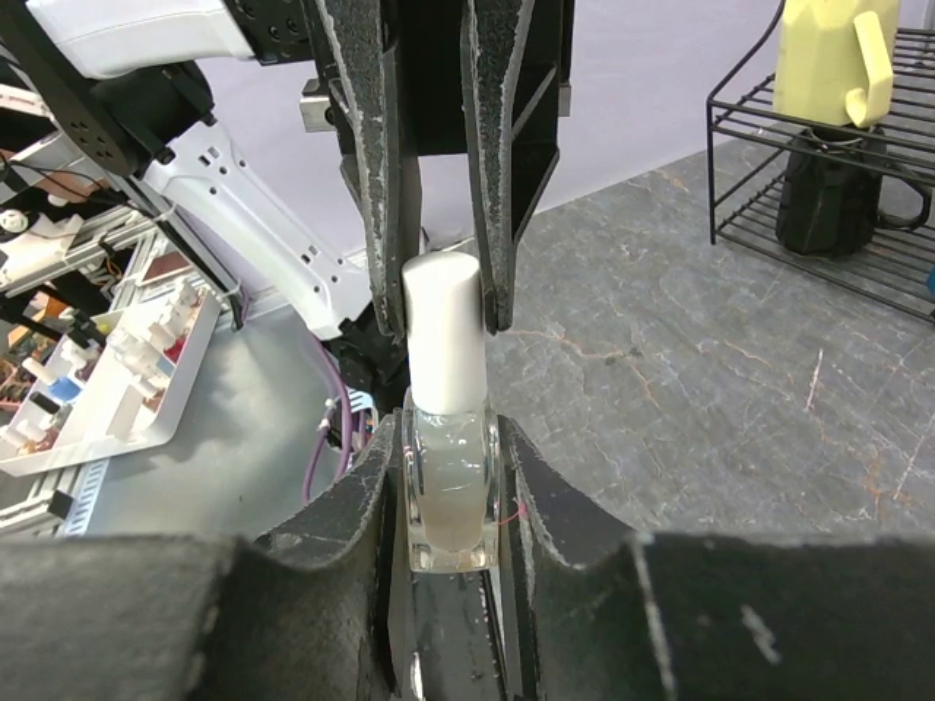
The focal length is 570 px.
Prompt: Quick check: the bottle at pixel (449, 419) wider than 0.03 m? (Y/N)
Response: N.

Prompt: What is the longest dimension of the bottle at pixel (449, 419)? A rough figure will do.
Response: Approx. 0.07 m.

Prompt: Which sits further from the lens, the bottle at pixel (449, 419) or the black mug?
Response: The black mug.

